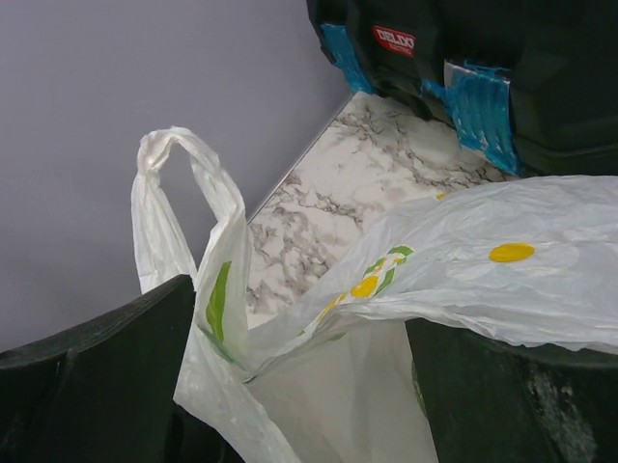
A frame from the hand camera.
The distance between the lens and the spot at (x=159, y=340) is 116 mm.
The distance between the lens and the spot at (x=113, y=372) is 90 mm.
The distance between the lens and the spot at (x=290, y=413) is 349 mm.
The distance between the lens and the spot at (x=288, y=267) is 484 mm.
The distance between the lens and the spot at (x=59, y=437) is 71 mm.
